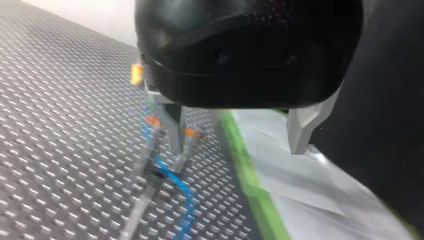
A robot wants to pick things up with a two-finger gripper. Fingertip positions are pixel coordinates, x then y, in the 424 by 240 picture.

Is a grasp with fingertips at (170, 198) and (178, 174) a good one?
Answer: No

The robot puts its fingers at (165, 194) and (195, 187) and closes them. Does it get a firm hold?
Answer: Yes

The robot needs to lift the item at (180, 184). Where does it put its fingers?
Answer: [[164, 188], [184, 182]]

